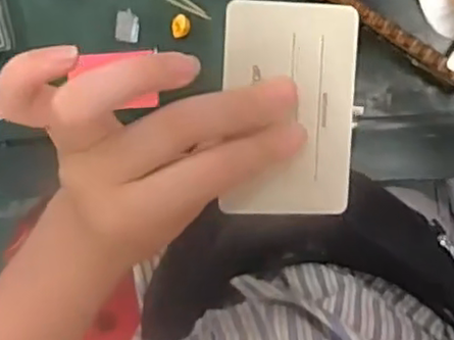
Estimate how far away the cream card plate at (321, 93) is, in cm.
27.3
